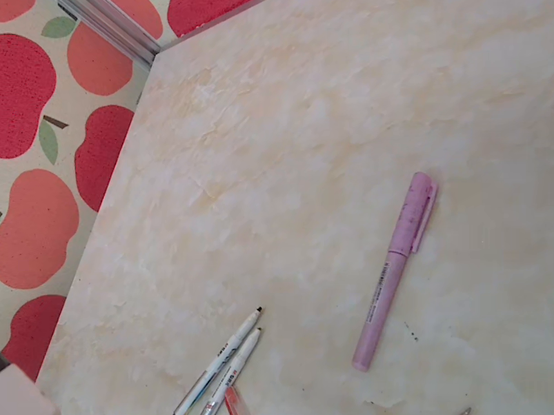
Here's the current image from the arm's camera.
how about the lilac plastic pen @ (395, 274), is it farther than 50 centimeters from the camera Answer: no
how about the spot at pixel (418, 5), is it farther than 70 centimeters from the camera Answer: no
how about the spot at pixel (442, 413), is it farther than 58 centimeters from the camera Answer: no
how about the spot at pixel (224, 257), is it farther than 100 centimeters from the camera Answer: no
how about the spot at pixel (205, 158), is it farther than 30 centimeters from the camera Answer: yes
